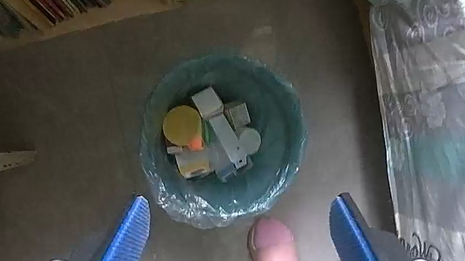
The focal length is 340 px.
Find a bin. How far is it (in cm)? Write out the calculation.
Pixel: (283, 118)
Edge pixels: (139, 155), (303, 124)
Apparent span = √((303 − 139)² + (155 − 124)²) = 167 px
Real span ≈ 24.9 cm
Distance = focal length × real span ÷ apparent span = 340 × 24.9 ÷ 167 = 50.7 cm
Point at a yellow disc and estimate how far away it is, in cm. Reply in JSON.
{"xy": [181, 123], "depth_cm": 63.8}
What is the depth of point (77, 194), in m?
0.691
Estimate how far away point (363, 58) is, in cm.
84.4
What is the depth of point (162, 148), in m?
0.584
